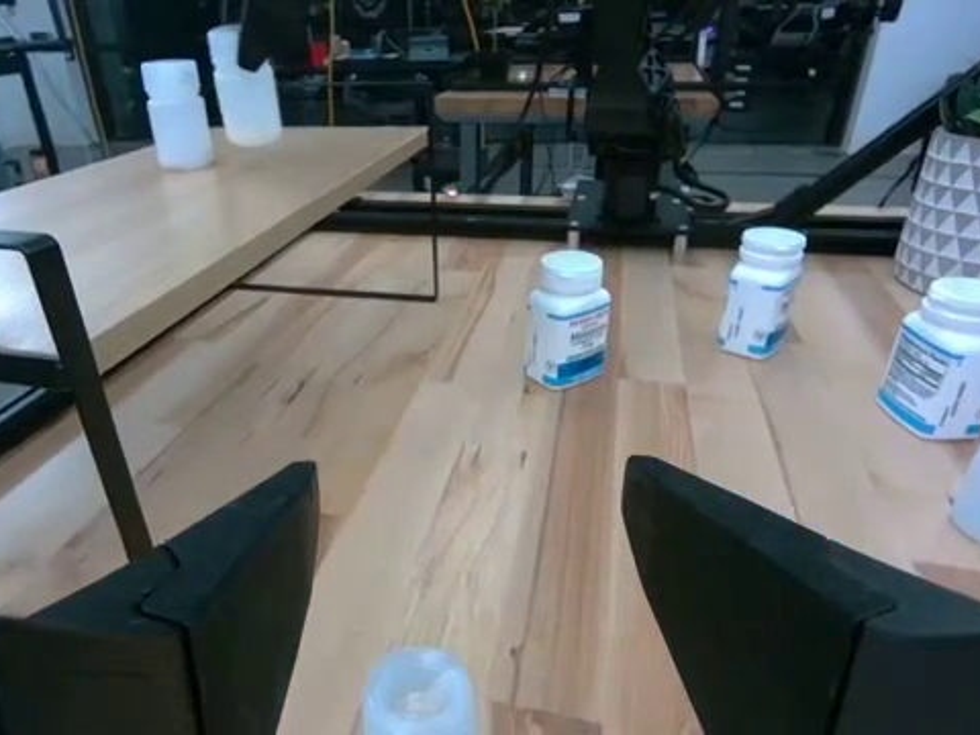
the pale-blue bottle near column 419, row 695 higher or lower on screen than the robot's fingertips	Lower.
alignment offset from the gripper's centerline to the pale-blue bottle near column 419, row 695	Left 7 mm, then down 93 mm.
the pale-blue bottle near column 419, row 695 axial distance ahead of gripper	47 mm.
